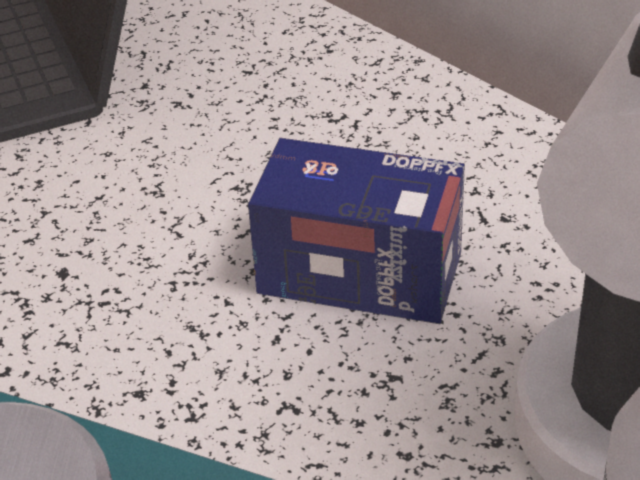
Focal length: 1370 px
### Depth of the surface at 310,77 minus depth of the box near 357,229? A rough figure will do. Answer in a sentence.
Along the viewing axis, the surface at 310,77 lies beyond the box near 357,229 by 23 cm.

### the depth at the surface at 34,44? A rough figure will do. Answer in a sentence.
The estimated depth of the surface at 34,44 from the camera is 104 cm.

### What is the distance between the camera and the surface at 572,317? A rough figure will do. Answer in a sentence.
From where the picture was taken, the surface at 572,317 is about 78 cm away.

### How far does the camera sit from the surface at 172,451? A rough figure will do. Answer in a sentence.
Measured from the camera, the surface at 172,451 is 50 cm away.

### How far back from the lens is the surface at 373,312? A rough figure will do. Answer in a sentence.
The scene depth at the surface at 373,312 is 83 cm.

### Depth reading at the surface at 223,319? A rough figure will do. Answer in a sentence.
The distance from the camera to the surface at 223,319 is 83 cm.

